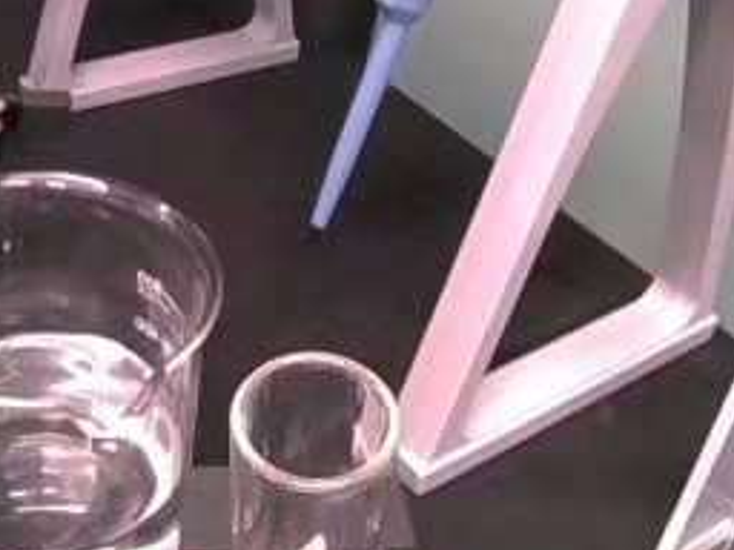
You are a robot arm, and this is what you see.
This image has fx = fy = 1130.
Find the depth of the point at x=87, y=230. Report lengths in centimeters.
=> Around 32.3 cm.
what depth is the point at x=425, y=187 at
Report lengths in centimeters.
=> Around 57.1 cm.
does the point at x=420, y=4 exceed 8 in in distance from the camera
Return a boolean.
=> True
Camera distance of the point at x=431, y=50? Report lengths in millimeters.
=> Around 1073 mm.
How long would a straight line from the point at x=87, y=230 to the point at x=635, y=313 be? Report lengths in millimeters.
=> Around 253 mm.
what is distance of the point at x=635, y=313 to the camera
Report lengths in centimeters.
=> Around 48.8 cm.
